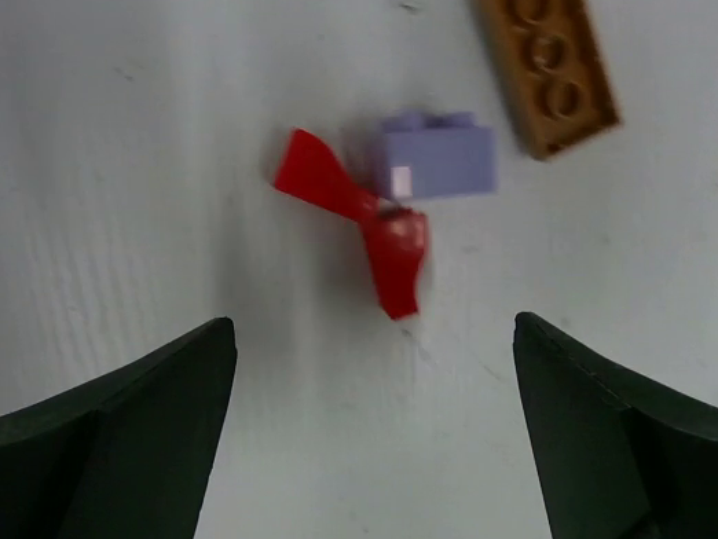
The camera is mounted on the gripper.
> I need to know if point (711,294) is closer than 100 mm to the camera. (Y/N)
N.
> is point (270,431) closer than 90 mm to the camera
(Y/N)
N.
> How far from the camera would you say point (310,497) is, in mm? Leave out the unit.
201
